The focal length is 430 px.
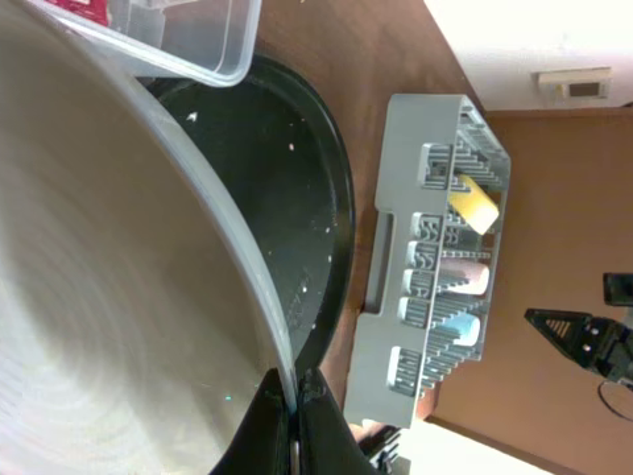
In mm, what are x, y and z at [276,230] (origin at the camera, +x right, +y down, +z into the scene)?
(-41, -7, 427)

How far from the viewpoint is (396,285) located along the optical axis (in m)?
0.608

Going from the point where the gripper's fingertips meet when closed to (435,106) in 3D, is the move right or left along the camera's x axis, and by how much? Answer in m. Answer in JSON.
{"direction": "right", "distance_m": 0.167}

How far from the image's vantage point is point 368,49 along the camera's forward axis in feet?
1.801

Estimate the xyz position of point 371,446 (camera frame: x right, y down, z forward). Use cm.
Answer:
(9.3, 35.8, 73.6)

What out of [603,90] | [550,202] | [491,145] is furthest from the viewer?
[550,202]

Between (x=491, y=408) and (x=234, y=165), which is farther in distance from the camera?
(x=491, y=408)

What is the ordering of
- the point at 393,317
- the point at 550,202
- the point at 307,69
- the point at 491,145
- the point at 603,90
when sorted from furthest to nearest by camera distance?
the point at 550,202 → the point at 603,90 → the point at 491,145 → the point at 393,317 → the point at 307,69

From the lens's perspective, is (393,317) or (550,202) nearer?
(393,317)

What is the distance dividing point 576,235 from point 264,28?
0.855 metres

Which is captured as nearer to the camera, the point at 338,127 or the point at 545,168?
the point at 338,127

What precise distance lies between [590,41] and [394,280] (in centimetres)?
53.5

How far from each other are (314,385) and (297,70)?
1.309ft

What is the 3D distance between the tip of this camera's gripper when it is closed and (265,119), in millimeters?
329

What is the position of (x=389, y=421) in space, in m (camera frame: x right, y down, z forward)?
(0.101, 0.257, 0.601)

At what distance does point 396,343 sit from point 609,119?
0.752m

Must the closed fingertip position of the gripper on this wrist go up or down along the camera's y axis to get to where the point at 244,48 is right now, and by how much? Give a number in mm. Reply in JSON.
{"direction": "up", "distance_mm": 127}

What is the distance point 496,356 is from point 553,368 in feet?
0.386

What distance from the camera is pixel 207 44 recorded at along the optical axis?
213 mm

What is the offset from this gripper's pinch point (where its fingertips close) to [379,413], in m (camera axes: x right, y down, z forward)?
(0.093, 0.215, 0.514)

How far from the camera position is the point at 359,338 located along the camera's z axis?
62.7 centimetres

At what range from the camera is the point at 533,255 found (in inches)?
38.82

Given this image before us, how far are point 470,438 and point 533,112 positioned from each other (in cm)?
79.7

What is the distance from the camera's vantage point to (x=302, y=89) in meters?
0.406

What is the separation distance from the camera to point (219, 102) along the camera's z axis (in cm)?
33.7

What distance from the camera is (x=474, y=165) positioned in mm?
800

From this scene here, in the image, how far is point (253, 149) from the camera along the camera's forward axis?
15.00 inches
